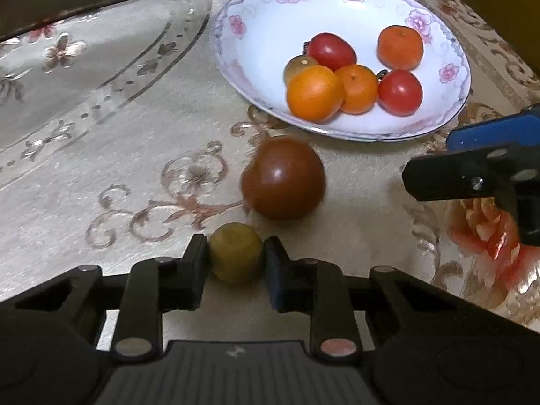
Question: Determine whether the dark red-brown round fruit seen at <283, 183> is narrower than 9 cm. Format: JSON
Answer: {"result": true}

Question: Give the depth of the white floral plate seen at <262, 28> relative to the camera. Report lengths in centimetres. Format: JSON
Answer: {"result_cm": 25.0}

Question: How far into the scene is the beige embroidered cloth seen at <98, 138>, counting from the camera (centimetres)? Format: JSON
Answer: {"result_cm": 21.0}

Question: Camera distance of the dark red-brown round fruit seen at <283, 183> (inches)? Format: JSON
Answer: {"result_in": 6.0}

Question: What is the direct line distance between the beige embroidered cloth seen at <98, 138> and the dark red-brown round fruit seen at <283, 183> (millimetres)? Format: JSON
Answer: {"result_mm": 124}

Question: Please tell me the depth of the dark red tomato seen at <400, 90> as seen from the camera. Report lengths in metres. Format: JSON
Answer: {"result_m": 0.186}

